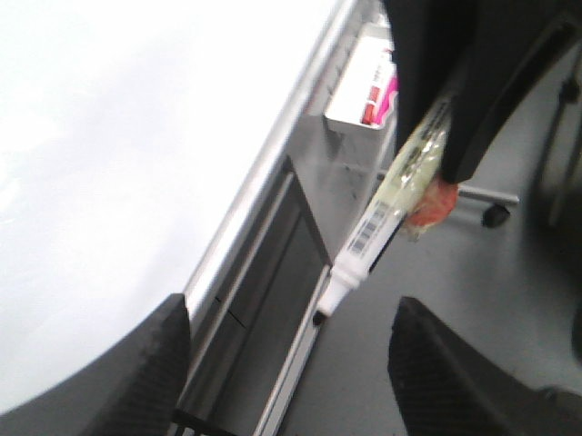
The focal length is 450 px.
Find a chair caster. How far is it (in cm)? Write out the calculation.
Position in the image: (493, 215)
Opposite edges: (482, 225), (505, 208)
Span in the image = √((505 - 482)² + (225 - 208)²) = 29 px
Actual span ≈ 7.4 cm
Distance = focal length × actual span / span in the image = 450 × 7.4 / 29 = 114.8 cm
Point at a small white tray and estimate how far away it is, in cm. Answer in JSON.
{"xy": [359, 91], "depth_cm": 65.2}
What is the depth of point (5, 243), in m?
0.290
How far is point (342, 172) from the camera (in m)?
0.740
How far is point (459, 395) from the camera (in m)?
0.077
